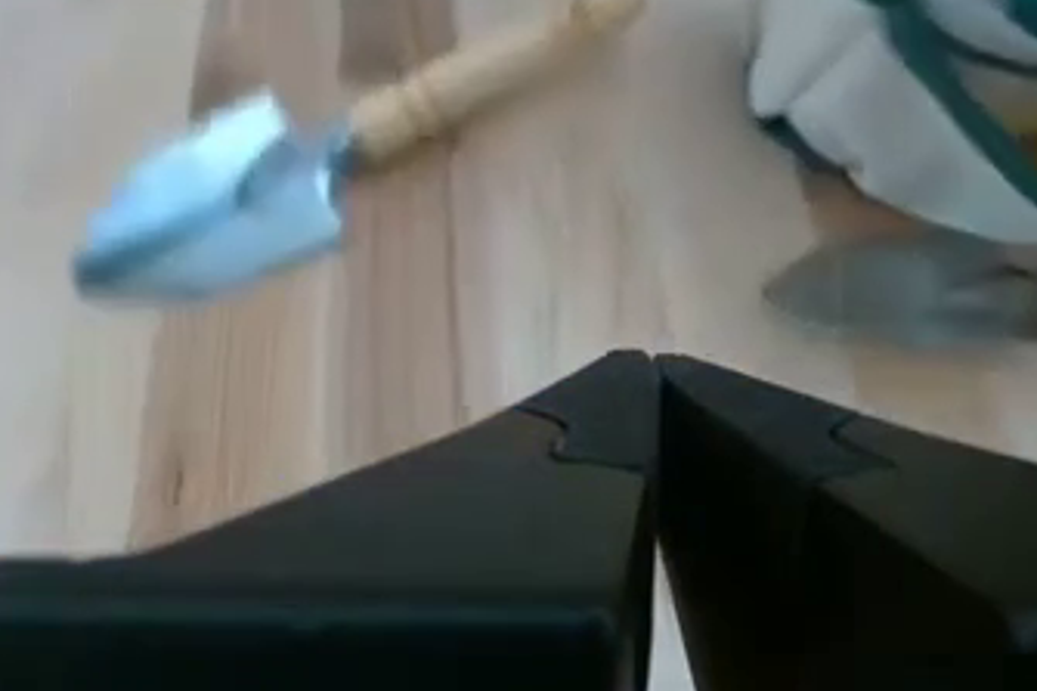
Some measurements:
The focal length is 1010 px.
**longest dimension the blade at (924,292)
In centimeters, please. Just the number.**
7.0

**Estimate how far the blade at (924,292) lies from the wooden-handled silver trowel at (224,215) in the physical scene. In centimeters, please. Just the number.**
18.6

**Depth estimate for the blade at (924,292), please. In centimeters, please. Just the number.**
26.3

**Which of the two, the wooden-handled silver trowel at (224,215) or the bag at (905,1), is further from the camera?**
wooden-handled silver trowel

